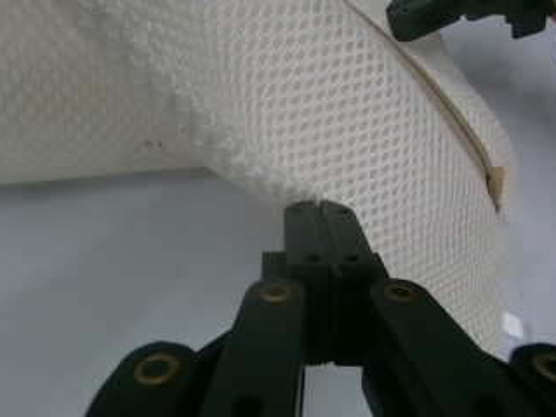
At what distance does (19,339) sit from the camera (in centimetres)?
13.0

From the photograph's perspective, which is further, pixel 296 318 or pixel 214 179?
pixel 214 179

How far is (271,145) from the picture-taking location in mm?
123

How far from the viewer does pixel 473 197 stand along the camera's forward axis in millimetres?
170

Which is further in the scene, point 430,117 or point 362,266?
point 430,117

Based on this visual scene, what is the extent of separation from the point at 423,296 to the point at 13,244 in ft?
0.481

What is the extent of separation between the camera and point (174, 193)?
17.2 cm

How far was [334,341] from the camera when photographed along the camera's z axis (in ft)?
0.257

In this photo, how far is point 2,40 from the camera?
0.407 ft

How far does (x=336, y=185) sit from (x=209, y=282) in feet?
0.228

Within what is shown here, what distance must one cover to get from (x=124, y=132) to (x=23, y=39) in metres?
0.044

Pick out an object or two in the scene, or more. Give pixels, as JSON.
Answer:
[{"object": "beige zipper", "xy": [468, 145]}]

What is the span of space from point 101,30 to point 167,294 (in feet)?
0.331

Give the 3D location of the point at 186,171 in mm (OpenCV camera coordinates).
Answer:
(-44, -18, 180)

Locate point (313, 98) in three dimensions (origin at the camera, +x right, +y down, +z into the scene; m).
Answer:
(0.012, -0.038, 0.131)

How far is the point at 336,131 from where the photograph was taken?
132mm

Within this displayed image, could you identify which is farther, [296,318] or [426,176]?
[426,176]

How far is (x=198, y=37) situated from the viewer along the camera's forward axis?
0.108 metres
